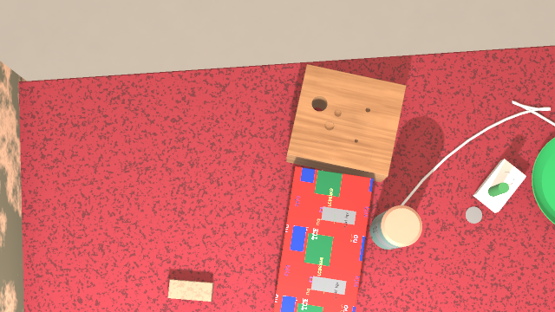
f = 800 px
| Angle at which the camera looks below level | 82 degrees |
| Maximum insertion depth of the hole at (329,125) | 0.3 cm |
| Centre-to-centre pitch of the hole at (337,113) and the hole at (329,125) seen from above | 2.1 cm |
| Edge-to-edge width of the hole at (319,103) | 2.2 cm |
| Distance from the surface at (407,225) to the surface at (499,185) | 15.9 cm |
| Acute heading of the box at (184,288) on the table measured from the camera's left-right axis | 5 degrees |
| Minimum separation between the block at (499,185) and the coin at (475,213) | 1.0 cm |
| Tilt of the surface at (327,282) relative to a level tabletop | 0 degrees |
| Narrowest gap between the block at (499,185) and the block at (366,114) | 13.4 cm |
